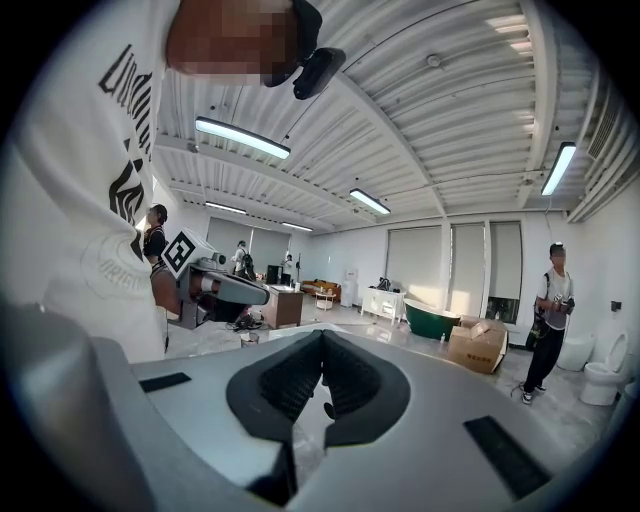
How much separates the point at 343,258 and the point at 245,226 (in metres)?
4.11

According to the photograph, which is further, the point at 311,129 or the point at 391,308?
the point at 391,308

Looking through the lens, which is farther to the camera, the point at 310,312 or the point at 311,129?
the point at 310,312

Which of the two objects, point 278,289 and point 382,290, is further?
point 382,290

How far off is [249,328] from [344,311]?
278.3cm

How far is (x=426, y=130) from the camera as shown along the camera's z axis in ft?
4.21

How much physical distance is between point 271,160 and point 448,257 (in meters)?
4.32

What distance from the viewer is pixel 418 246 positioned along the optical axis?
376.2cm

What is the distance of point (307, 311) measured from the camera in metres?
4.01

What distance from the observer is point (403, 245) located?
409.2 centimetres

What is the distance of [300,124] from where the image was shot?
60.75 inches

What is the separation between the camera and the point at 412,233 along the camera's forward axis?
12.863 ft

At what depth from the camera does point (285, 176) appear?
2639 millimetres

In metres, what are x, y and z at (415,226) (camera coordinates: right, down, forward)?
(2.559, -0.852, 3.751)

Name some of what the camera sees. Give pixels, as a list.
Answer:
- toilet (604, 375)
- standing person (548, 319)

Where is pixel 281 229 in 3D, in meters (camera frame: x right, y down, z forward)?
(-1.747, -1.193, 6.287)

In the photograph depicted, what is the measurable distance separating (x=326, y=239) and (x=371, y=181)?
4046 millimetres

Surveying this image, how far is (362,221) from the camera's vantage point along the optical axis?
503.6 centimetres
